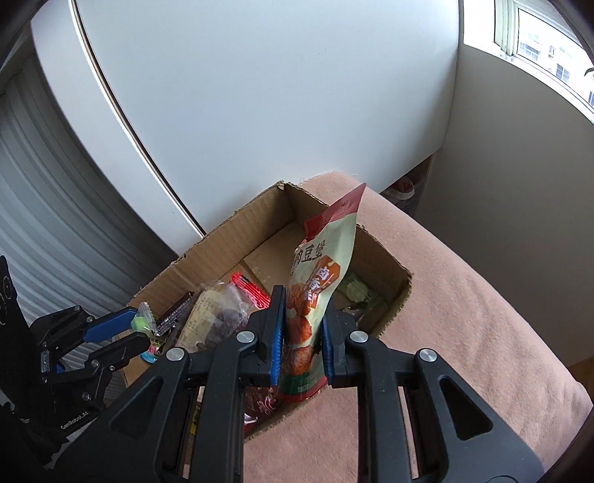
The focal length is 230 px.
1. Is the spot at [459, 248] nearer the camera than the pink blanket near [483, 334] is? True or false?
false
2. Range to the white wall near [260, 112]? Answer in a sentence.
The distance from the camera to the white wall near [260, 112] is 20.5 cm.
3. What depth would a depth sensor at the camera report for the spot at [232, 200]? Answer in a sentence.
Seen from the camera, the spot at [232, 200] lies at a depth of 25.5 cm.
4. Is the spot at [206, 249] nearer than 50 cm to the camera or not? True or false?
true
5. Is the spot at [154, 81] nearer the camera than the spot at [316, 253], or is it the reverse? Answer in a sentence.
Comparing how far the spot at [154, 81] and the spot at [316, 253] are from the camera, the nearer is the spot at [316, 253].
6. Which one's further back, the spot at [379, 133] or the spot at [305, 48]? Answer in a sentence.
Measured from the camera, the farther of the spot at [379, 133] and the spot at [305, 48] is the spot at [379, 133].
7. Quick check: how far is the spot at [316, 253] from the spot at [459, 248]? Answer in a sentence.
A straight line from the spot at [316, 253] to the spot at [459, 248] would be 79.0 cm long.
